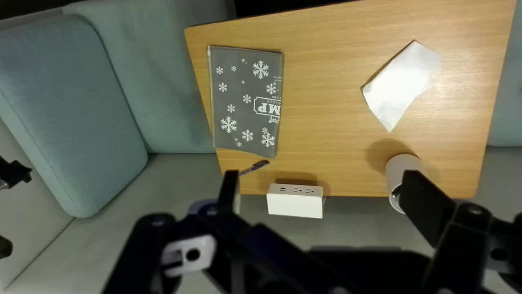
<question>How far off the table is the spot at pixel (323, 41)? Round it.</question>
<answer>roughly 0 cm</answer>
